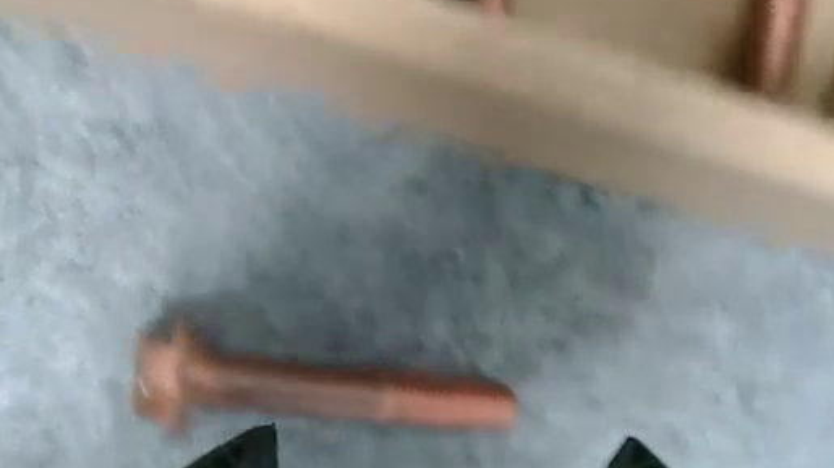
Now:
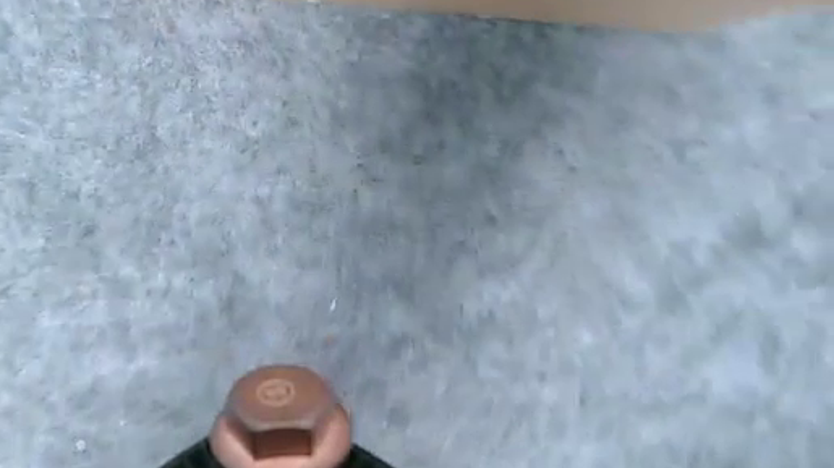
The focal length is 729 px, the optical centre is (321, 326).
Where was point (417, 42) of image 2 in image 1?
[395, 185]
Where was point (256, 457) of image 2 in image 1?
moved
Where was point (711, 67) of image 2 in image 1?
[816, 290]
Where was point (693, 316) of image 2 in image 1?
out of view
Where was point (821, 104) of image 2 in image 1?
out of view
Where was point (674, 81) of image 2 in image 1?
[762, 302]
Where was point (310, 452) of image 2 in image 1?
moved
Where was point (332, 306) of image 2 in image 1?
out of view
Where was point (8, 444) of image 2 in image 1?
out of view
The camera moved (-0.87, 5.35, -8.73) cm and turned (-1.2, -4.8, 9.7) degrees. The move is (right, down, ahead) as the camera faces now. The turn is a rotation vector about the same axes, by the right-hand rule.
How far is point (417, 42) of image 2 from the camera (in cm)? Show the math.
In image 1: (395, 185)
Lens distortion: small
Corrected for the turn = (395, 185) rotated by (1.2, 4.8, -9.7) degrees = (431, 152)
Shift in y = 152 − 42 = 110 px
Pixels from centre = 152 − 326 = -174 px
Depth = (focal length × move down − pixels from centre × move ahead) / shift = (729 × 5.35 − (-174) × (-8.73)) / 110 = (3900.15 − 1519.02) / 110 = 2381.13 / 110 = 21.6 cm
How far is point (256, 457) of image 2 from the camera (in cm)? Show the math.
In image 1: it moved, so can't triangulate
Estimated depth ≈ 10.2 cm
